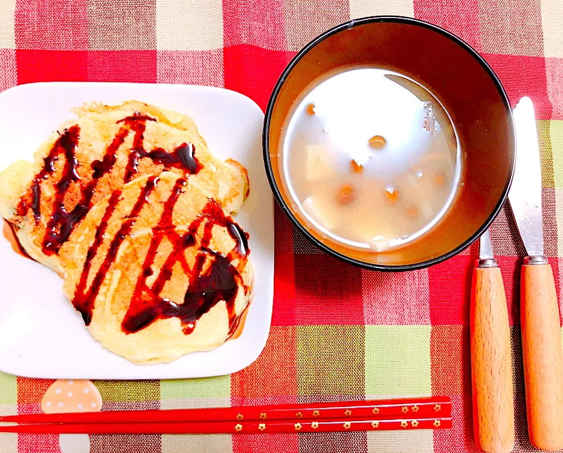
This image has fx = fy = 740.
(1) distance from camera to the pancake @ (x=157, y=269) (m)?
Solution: 0.368
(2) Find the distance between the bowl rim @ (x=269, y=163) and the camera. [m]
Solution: 0.328
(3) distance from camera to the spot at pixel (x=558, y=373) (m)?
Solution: 0.374
